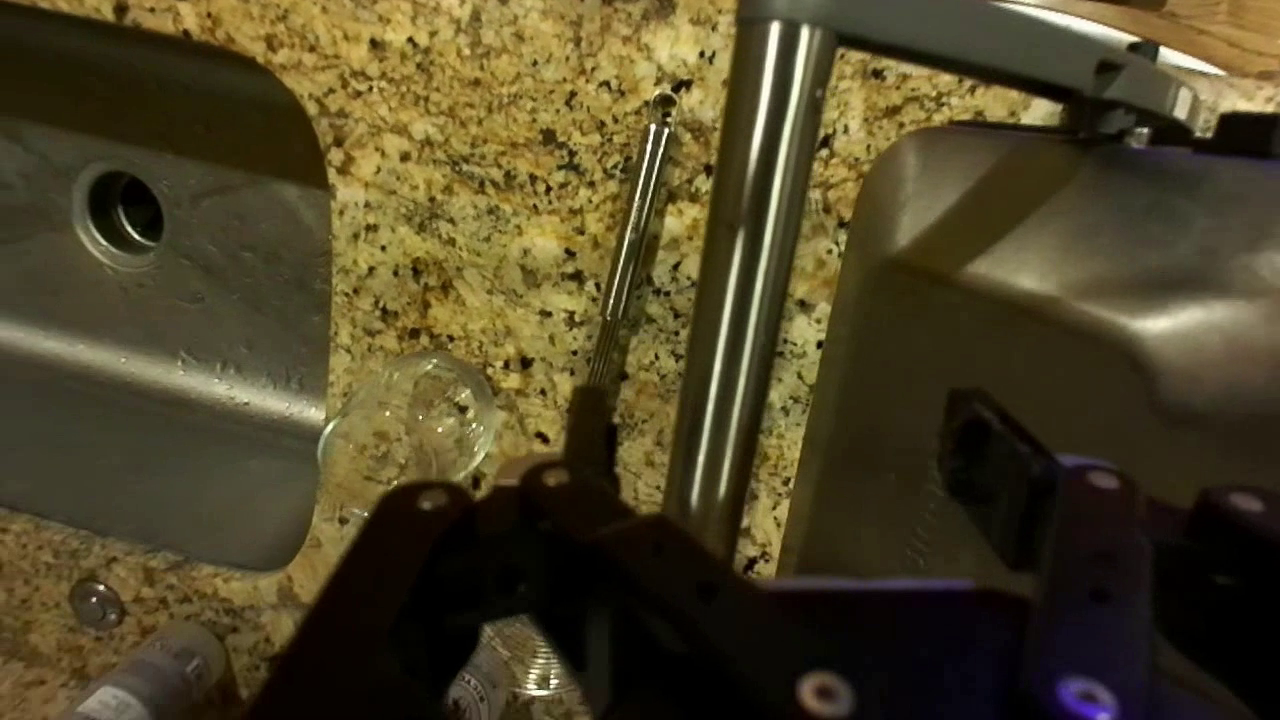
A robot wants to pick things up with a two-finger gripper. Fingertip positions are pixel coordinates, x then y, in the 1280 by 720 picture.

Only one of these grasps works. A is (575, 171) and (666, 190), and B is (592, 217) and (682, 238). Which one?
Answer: B

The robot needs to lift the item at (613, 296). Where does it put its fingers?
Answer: [[600, 247], [659, 261]]

